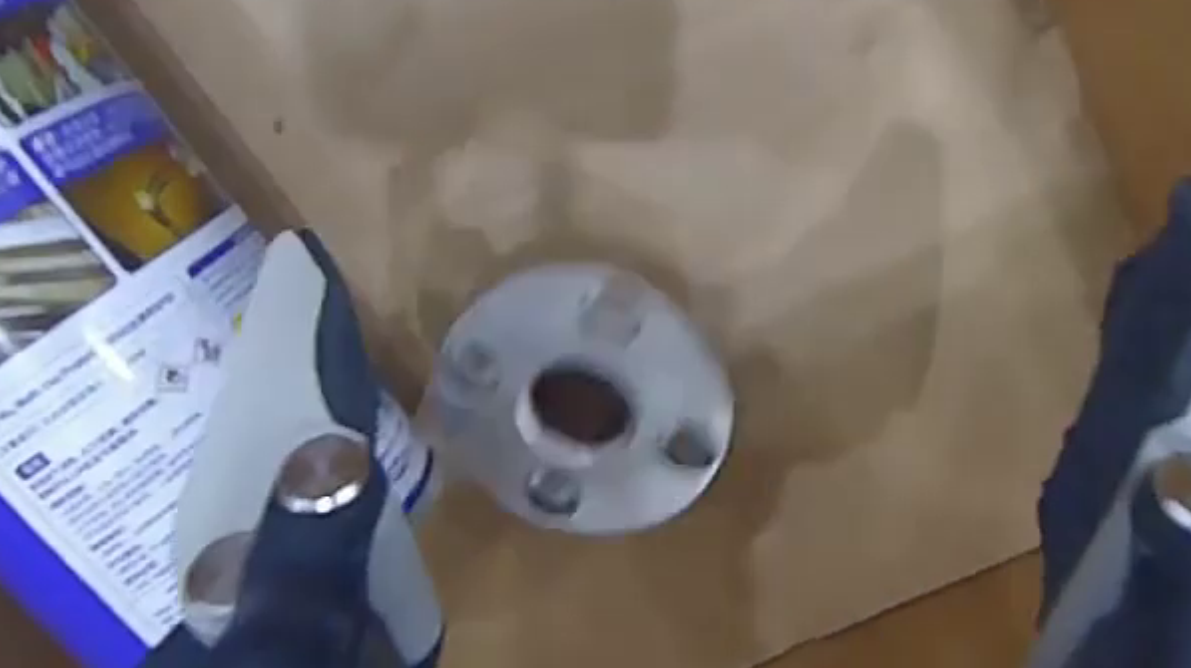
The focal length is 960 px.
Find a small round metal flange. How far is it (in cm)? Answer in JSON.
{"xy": [585, 423], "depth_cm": 18.5}
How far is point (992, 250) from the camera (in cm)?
19.6
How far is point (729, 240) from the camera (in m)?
0.19
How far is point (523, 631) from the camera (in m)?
0.22
